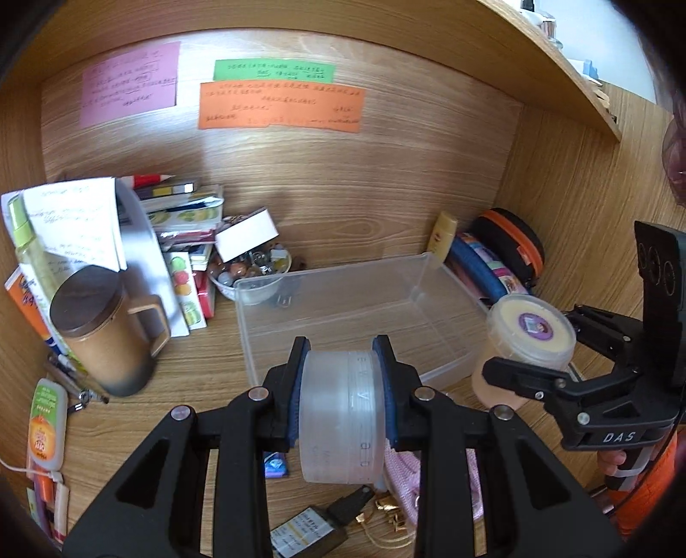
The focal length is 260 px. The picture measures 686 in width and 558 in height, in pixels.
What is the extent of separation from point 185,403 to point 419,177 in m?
0.437

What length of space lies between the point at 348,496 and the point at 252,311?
0.717ft

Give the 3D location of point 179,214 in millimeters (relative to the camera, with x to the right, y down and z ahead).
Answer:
(-163, -62, 221)

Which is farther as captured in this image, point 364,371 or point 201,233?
point 201,233

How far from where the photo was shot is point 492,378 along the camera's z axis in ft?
0.408

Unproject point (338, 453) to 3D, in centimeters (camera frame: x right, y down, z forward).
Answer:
(-0.2, 6.3, 7.9)

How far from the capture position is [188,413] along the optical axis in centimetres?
6.5

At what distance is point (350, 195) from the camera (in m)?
0.371

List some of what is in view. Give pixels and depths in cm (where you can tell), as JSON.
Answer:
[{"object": "small clip", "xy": [283, 300], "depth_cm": 29.6}, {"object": "brown lidded mug", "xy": [103, 330]}, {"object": "frosted translucent round jar", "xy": [341, 414], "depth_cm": 8.2}, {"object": "clear plastic bin", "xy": [446, 330]}]

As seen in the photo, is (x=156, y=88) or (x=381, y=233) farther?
(x=381, y=233)

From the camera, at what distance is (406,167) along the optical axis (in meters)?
0.369

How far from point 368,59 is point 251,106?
0.158m

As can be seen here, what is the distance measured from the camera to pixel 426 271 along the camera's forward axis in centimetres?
35.3

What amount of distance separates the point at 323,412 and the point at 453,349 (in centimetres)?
28.0

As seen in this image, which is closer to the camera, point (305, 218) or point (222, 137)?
point (222, 137)

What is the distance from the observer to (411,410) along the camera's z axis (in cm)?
7.4

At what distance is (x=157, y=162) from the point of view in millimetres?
245

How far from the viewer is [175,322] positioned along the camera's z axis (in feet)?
0.836
